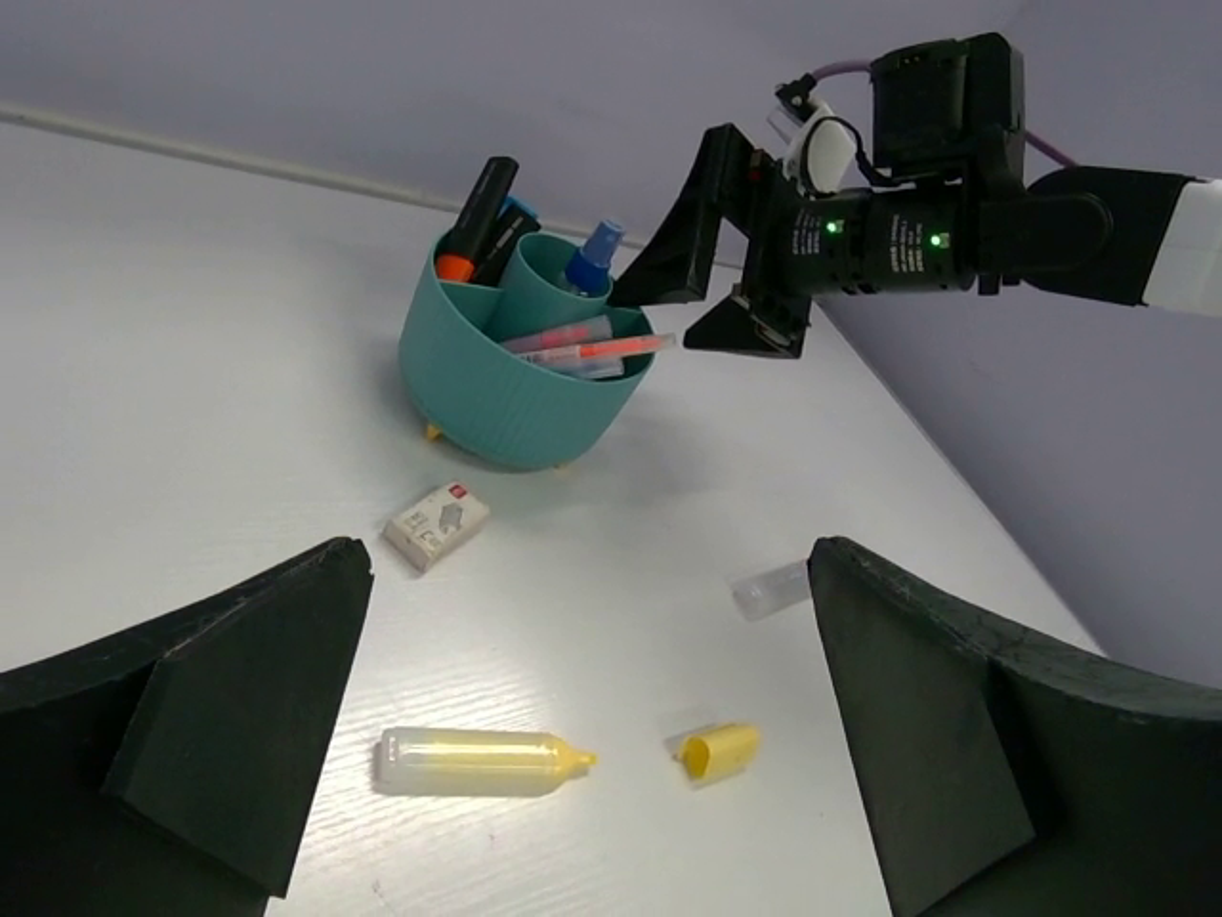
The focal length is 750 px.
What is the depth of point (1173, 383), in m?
0.695
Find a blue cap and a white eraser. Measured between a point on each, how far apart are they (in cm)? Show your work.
Blue cap: pixel (587, 268), depth ≈ 42.8 cm
White eraser: pixel (447, 516), depth ≈ 40.6 cm
Offset across the image ≈ 16.0 cm
Depth offset = 42.8 − 40.6 = 2.2 cm
Distance = √(offset across the image² + depth offset²) = √(16.0² + 2.2²) = 16.2 cm
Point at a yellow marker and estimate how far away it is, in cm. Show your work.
Position in the image: (718, 753)
Edge pixels: (713, 730), (727, 776)
Size in the image = √((727 − 713)² + (776 − 730)²) = 48 px
True size ≈ 2.5 cm
Distance from the camera = focal length × true size / size in the image = 750 × 2.5 / 48 = 39.1 cm
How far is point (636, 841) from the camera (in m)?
0.350
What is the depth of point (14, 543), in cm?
30.7
